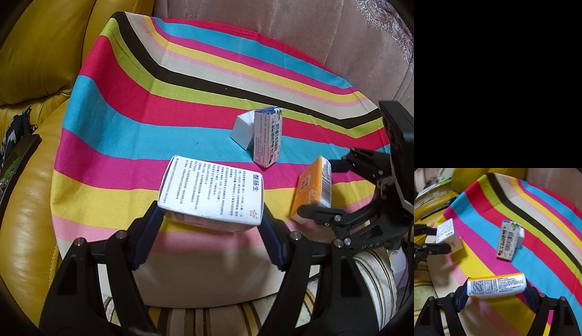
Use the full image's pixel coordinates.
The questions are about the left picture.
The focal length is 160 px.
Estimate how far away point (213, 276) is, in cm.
11.5
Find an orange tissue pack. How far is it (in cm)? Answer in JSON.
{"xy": [311, 190], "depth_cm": 13.8}
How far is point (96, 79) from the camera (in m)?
0.13
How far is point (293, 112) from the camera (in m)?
0.33
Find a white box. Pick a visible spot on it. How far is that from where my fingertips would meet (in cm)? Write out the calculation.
Where the fingertips would meet: pixel (209, 204), depth ≈ 13.1 cm
White box: pixel (211, 193), depth ≈ 9.5 cm
Ahead = object depth - fingertip depth = 9.5 - 13.1 = -3.6 cm
Right of the fingertips ≈ 0.2 cm
Down from the fingertips ≈ -1.7 cm
Distance = √(ahead² + right² + down²) = √((-3.6)² + 0.2² + (-1.7)²) = 4.0 cm
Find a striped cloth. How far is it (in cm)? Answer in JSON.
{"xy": [135, 129], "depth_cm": 19.2}
